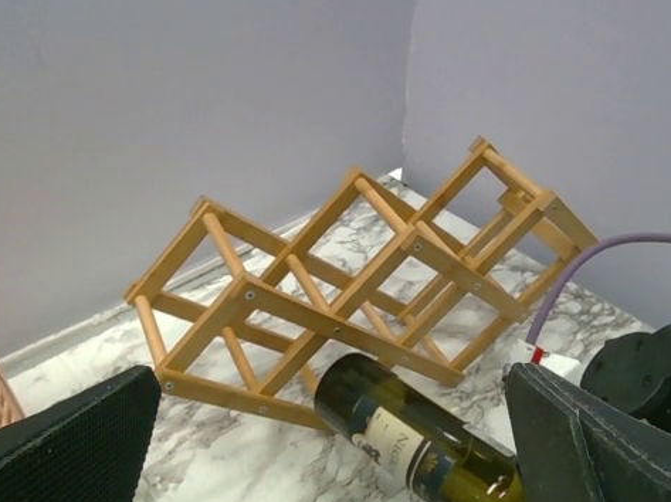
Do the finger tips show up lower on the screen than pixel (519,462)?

no

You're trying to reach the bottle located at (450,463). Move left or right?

right

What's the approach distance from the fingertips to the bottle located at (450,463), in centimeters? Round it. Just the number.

13

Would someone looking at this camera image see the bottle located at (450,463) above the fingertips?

no

